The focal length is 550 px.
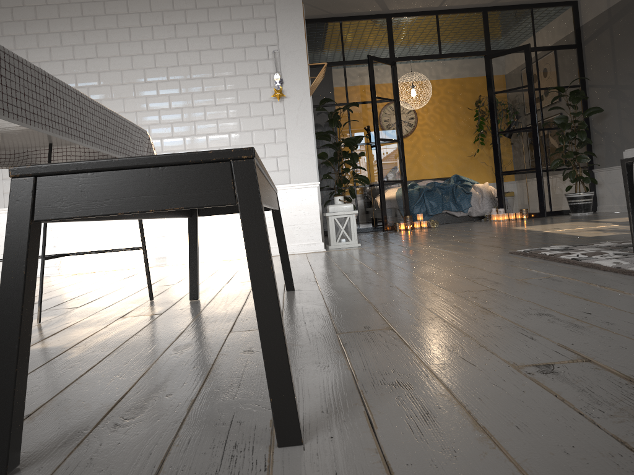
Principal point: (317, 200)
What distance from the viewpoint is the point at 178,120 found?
15.2 feet

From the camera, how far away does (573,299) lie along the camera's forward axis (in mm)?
1728

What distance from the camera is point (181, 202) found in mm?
871

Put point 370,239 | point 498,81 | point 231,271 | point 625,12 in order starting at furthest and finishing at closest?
point 498,81 > point 625,12 > point 370,239 > point 231,271

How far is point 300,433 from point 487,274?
179cm

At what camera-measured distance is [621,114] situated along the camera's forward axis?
6.96 m

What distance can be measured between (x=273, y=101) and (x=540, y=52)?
4.78 m

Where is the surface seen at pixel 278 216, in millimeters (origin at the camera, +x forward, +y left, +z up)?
(2386, 169, -73)

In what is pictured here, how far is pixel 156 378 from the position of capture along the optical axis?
1239 millimetres

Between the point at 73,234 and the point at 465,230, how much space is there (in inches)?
153

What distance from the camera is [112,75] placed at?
461cm

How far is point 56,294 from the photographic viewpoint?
3118 millimetres

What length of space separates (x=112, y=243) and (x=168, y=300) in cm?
238

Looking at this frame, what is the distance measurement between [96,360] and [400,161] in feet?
20.8

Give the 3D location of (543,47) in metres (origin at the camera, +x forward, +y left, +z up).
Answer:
(7.69, -3.18, 2.14)

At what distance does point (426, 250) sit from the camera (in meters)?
3.90

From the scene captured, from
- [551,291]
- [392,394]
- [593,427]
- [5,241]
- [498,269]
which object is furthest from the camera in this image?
[498,269]

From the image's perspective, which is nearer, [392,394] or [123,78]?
[392,394]

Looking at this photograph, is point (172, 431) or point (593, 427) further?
point (172, 431)

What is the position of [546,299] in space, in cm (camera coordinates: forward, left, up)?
(175, -73, -32)

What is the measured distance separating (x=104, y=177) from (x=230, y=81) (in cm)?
393

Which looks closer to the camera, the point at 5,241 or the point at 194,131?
the point at 5,241

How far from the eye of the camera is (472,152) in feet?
33.8
